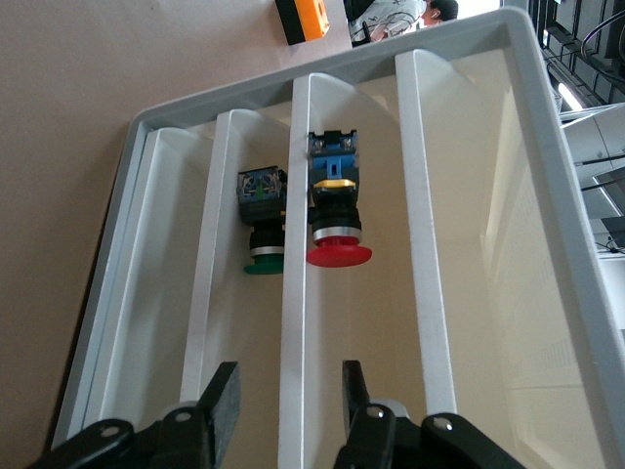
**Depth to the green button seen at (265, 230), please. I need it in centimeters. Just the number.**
28.1

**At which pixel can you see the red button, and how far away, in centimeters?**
(337, 230), 21.1 cm

